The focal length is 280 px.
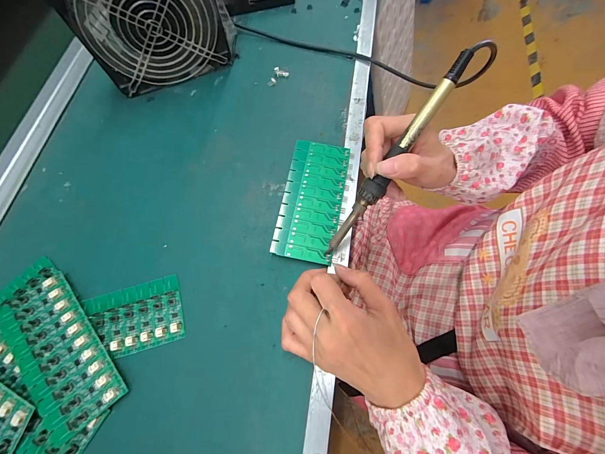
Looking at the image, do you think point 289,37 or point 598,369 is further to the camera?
point 289,37

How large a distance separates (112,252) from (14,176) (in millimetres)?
166

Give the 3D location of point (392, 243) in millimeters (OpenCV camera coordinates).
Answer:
(138, 26, 429)

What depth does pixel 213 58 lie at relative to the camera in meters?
0.363

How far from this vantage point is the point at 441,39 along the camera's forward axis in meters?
1.480

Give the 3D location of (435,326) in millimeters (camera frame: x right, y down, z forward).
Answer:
(168, 126, 351)

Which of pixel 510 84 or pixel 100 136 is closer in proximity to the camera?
pixel 100 136

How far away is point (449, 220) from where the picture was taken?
45.4 centimetres

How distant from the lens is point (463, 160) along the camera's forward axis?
0.916ft

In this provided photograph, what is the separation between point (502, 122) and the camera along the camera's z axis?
33.0 centimetres

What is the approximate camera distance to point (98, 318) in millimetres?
270

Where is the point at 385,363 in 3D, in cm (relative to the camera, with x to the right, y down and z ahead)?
(6.2, 10.1, 20.7)

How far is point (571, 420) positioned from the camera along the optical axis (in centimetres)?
17.3

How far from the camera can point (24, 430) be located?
0.234 meters

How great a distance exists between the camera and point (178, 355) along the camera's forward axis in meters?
0.260

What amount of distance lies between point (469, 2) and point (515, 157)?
1.889m

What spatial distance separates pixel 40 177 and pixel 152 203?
14.6 centimetres

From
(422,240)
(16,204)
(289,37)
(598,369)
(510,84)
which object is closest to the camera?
(598,369)

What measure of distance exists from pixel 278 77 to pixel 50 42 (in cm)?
35.6

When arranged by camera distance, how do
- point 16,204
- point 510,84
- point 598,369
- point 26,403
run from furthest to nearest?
point 510,84, point 16,204, point 26,403, point 598,369

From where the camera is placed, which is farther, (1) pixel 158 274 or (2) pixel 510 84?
(2) pixel 510 84

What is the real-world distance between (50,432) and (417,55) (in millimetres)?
1754

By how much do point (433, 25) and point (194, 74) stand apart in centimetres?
168.1
